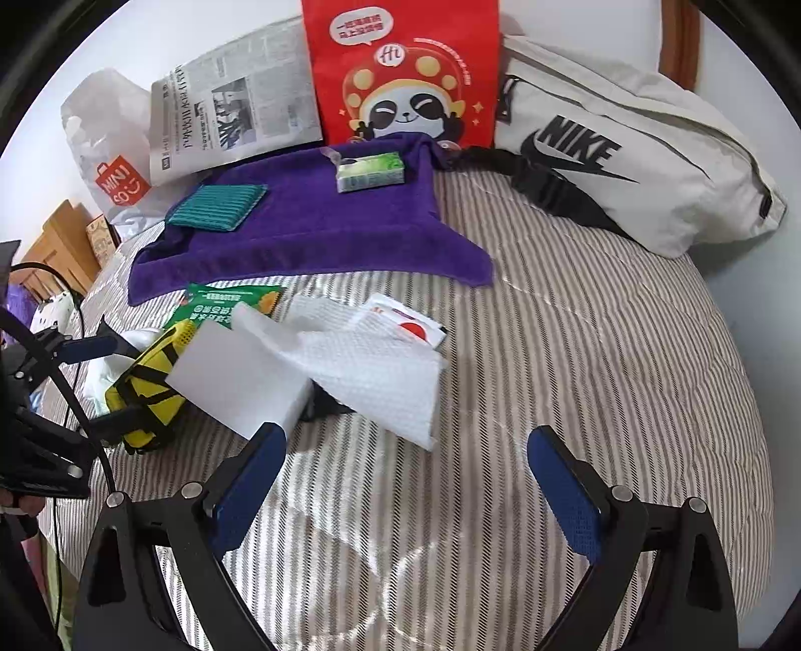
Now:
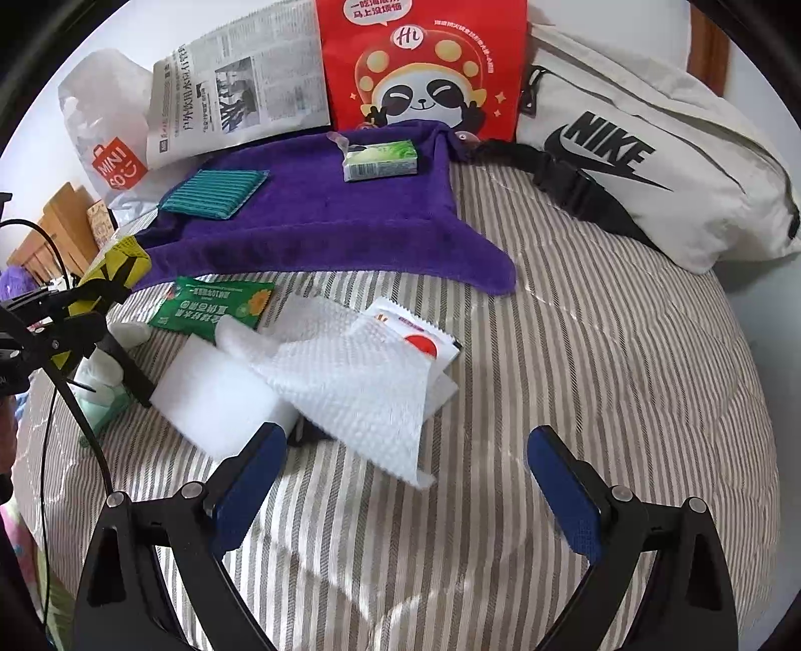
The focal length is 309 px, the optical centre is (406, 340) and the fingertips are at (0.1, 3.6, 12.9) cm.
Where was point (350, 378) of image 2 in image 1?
[355, 362]
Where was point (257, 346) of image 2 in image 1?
[273, 335]
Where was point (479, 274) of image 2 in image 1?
[461, 269]
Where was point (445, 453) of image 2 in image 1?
[436, 423]
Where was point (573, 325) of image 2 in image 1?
[548, 309]
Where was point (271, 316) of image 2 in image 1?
[280, 314]
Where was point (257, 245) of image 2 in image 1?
[261, 253]
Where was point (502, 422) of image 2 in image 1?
[485, 394]
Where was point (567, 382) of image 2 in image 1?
[543, 358]
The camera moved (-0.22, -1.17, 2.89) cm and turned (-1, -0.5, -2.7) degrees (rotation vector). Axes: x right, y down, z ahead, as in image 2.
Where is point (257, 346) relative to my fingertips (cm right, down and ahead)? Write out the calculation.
In image 1: (273, 335)
Lens distortion: small
Without the rotation = (273, 335) rotated by (1, 0.5, 2.7) degrees = (277, 323)
Disparity in y = 323 − 346 = -23 px
Pixels from centre = 323 − 340 = -17 px
Depth = (focal length × move down − pixels from centre × move ahead) ÷ disparity = (309 × (-1.17) − (-17) × 2.89) ÷ (-23) = (-361.53 − (-49.13)) ÷ (-23) = -312.4 ÷ (-23) = 13.6 cm
Right of the camera ≈ -7.2 cm
Down from the camera ≈ 0.3 cm
From the fingertips = (right, down, depth) − fingertips = (-7.2, 0.3, 13.6) − (0.1, 3.6, 12.9) = (-7.3, -3.3, 0.7) cm
Between the fingers? no
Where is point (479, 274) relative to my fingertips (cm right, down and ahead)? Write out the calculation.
In image 1: (461, 269)
Lens distortion: small
Without the rotation = (461, 269) rotated by (1, 0.5, 2.7) degrees = (467, 266)
Disparity in x = 467 − 479 = -12 px
Pixels from centre = 467 − 406 = 61 px
Depth = (focal length × move right − pixels from centre × move ahead) ÷ disparity = (309 × (-0.22) − 61 × 2.89) ÷ (-12) = (-67.98 − 176.29) ÷ (-12) = -244.27 ÷ (-12) = 20.4 cm
Right of the camera ≈ 5.0 cm
Down from the camera ≈ -4.5 cm
From the fingertips = (right, down, depth) − fingertips = (5.0, -4.5, 20.4) − (0.1, 3.6, 12.9) = (4.9, -8.1, 7.5) cm
Between the fingers? no
